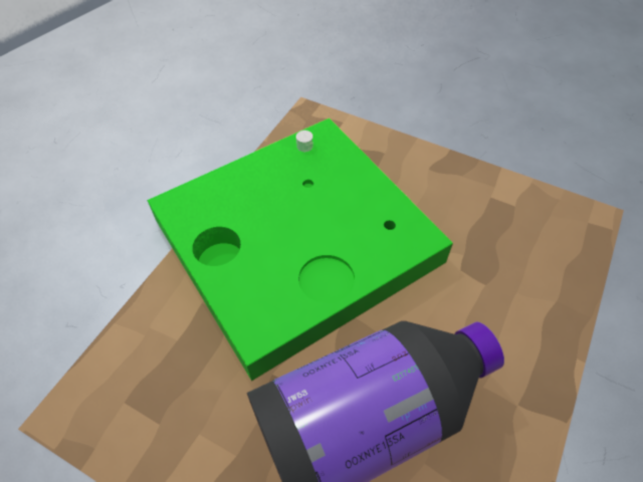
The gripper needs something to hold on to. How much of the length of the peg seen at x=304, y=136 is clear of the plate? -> 11mm
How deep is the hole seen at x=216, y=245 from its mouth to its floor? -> 21mm
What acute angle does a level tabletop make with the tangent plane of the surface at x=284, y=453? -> 19°
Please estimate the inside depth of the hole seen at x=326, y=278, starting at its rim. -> 4mm
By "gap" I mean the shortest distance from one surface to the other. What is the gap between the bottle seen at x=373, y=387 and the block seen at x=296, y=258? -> 21mm
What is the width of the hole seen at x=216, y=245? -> 34mm
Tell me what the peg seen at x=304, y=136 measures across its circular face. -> 13mm
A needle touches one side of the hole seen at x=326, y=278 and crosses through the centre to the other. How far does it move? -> 38mm
